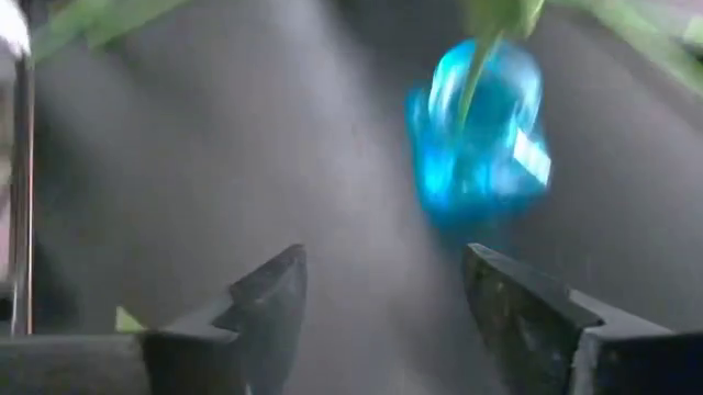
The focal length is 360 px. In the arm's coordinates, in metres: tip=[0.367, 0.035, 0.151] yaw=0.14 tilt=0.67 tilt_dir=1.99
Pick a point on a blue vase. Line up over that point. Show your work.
Blue vase: at (478, 138)
Going straight down, the gripper lands at: (419, 282)
Offset right in the picture ≈ 0.036 m
Offset up in the picture ≈ 0.059 m
Picture right, in the arm's axes = (cos(yaw), sin(yaw)) = (cos(0.14), sin(0.14)) = (0.990, 0.140)
Picture up, in the arm's axes = (-sin(yaw), cos(yaw)) = (-0.140, 0.990)
Move = offset right × picture right + offset up × picture up = 0.036 × (0.990, 0.140) + 0.059 × (-0.140, 0.990) = (0.027, 0.063) m
Target = tip + move = (0.367, 0.035) + (0.027, 0.063) = (0.394, 0.098) m
Length of the move = √(0.027² + 0.063²) = 0.069 m
Already lined up (within 0.02 m)? 0.069 ≥ 0.02, so no
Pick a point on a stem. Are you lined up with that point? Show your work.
Stem: at (473, 76)
Going straight down, the gripper lands at: (419, 282)
Offset right in the picture ≈ 0.034 m
Offset up in the picture ≈ 0.082 m
Picture right, in the arm's axes = (cos(yaw), sin(yaw)) = (cos(0.14), sin(0.14)) = (0.990, 0.140)
Picture up, in the arm's axes = (-sin(yaw), cos(yaw)) = (-0.140, 0.990)
Move = offset right × picture right + offset up × picture up = 0.034 × (0.990, 0.140) + 0.082 × (-0.140, 0.990) = (0.022, 0.086) m
Target = tip + move = (0.367, 0.035) + (0.022, 0.086) = (0.389, 0.121) m
Length of the move = √(0.022² + 0.086²) = 0.089 m
Lined up (within 0.02 m)? 0.089 ≥ 0.02, so no
